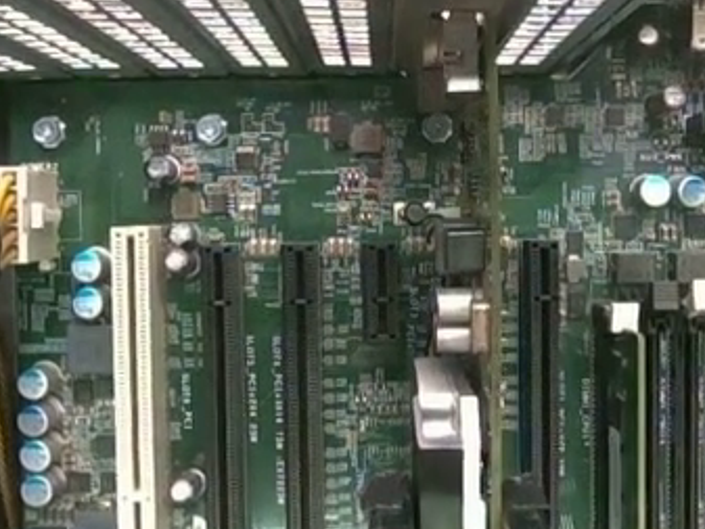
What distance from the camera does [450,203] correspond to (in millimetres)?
212

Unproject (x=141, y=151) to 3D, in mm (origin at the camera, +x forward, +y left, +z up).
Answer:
(214, 54, 29)

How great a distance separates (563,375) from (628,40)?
8.8cm

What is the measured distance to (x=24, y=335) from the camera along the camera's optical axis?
217 millimetres

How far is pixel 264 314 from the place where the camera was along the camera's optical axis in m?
0.21

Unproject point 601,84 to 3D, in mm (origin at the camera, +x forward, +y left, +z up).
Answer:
(208, -65, 47)

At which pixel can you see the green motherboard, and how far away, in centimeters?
[308, 174], 21.2 centimeters

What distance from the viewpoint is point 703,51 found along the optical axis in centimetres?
19.4

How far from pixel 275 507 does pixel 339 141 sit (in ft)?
0.32

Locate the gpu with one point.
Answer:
(446, 477)

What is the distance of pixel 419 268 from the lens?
21.2cm

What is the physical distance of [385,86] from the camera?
8.29 inches

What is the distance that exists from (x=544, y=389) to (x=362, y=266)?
57 millimetres

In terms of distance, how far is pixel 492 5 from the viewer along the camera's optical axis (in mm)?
140

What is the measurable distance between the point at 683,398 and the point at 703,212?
49 millimetres

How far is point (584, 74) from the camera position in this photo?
20.8 centimetres
